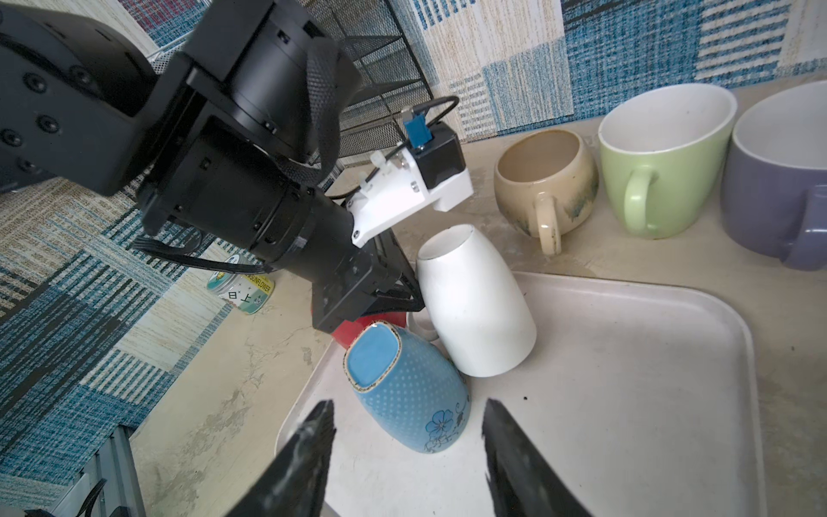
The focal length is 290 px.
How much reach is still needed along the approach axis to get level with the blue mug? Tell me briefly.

8.9 centimeters ahead.

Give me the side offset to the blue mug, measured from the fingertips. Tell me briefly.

0.5 centimeters left, roughly.

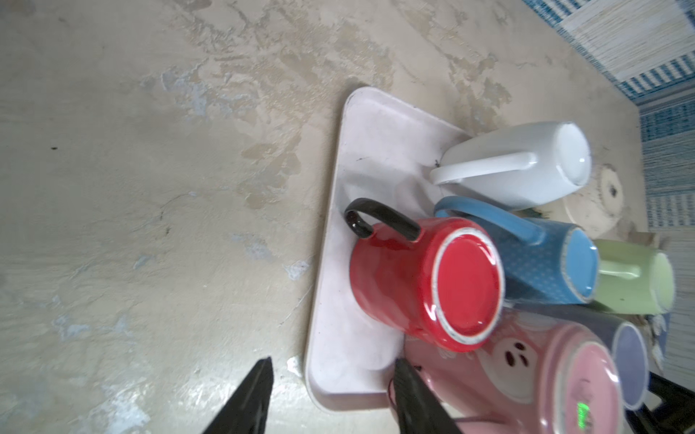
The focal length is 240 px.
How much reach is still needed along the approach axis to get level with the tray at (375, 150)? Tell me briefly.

16.9 centimeters ahead.

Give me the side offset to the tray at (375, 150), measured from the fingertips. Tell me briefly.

3.8 centimeters right, roughly.

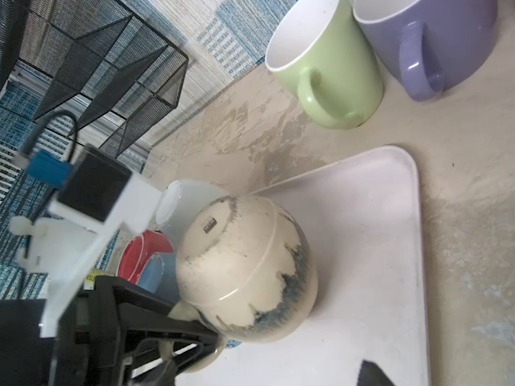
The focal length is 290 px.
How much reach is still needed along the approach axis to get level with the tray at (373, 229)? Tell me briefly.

15.4 centimeters ahead.

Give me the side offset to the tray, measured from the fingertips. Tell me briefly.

8.8 centimeters right, roughly.

